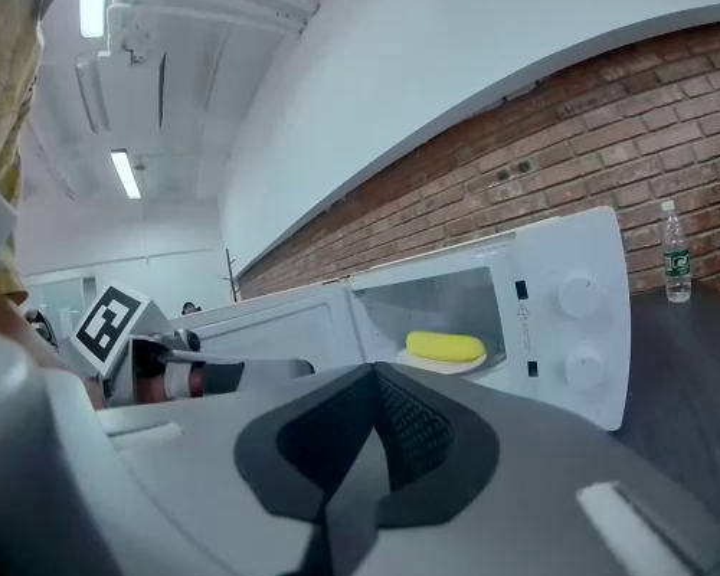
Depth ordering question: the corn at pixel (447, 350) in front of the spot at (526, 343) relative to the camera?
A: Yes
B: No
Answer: B
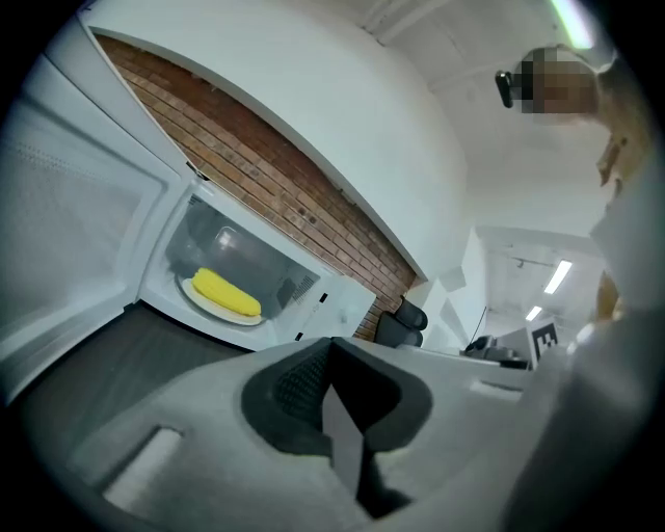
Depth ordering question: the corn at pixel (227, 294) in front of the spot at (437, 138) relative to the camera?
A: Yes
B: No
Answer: A
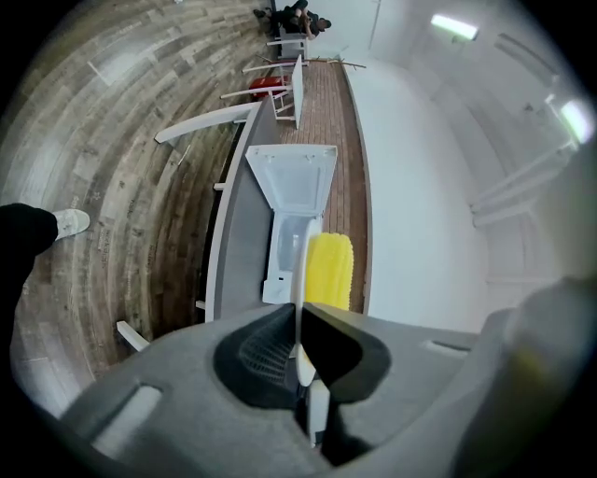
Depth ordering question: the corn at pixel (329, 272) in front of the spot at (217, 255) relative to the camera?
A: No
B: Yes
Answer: B
